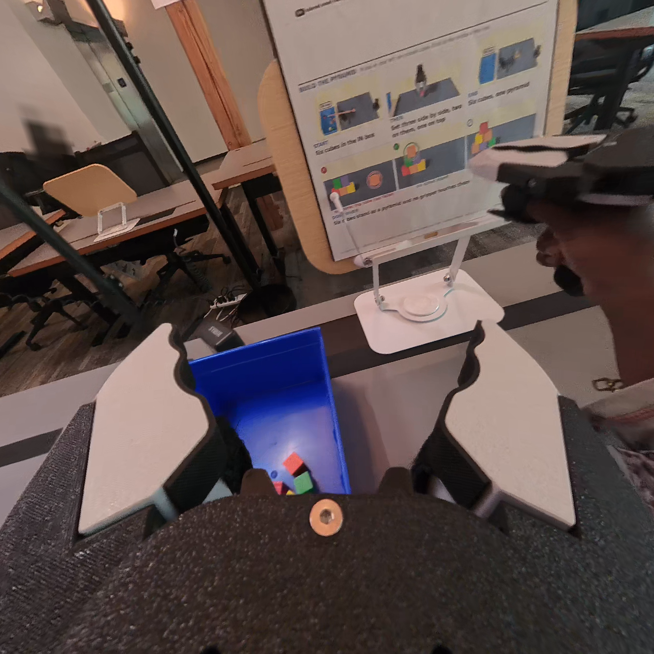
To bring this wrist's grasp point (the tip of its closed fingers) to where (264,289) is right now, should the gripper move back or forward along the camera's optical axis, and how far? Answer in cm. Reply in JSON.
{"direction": "forward", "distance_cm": 166.1}

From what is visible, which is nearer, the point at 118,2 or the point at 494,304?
the point at 494,304

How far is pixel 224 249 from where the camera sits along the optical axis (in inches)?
102.51

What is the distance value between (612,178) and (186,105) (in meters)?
5.550

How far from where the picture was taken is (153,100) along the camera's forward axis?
3.347 ft

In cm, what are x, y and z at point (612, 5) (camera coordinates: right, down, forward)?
(192.2, -216.2, 184.4)

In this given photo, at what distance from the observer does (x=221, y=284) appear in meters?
2.152

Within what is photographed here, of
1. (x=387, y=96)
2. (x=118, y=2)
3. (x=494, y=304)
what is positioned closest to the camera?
(x=387, y=96)

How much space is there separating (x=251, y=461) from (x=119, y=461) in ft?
1.154

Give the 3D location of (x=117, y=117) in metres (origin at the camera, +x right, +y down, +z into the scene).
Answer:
(-2.937, -2.942, 3.843)

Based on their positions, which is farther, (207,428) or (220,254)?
(220,254)

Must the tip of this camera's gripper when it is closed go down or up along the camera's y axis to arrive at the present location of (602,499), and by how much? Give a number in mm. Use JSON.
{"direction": "down", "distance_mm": 43}

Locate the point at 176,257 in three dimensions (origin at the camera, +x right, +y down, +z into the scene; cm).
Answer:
(-115.3, -53.7, 210.4)

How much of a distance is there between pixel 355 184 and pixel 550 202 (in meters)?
0.197

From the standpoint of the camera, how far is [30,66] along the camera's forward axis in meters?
2.952

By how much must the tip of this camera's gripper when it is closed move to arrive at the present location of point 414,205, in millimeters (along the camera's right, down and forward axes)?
(111, -145, 203)

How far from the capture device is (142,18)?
11.589 feet

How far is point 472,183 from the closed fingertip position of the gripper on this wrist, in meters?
0.318

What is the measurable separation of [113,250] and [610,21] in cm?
338.8

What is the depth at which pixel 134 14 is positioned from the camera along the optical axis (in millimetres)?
3503

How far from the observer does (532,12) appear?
27.4 cm

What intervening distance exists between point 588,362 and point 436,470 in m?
0.426

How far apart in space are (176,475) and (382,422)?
1.127ft

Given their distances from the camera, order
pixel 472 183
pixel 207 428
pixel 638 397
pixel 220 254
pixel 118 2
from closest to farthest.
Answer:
pixel 207 428, pixel 638 397, pixel 472 183, pixel 220 254, pixel 118 2

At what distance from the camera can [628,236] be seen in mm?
190

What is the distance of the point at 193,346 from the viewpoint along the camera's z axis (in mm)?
582

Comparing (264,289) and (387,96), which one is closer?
(387,96)
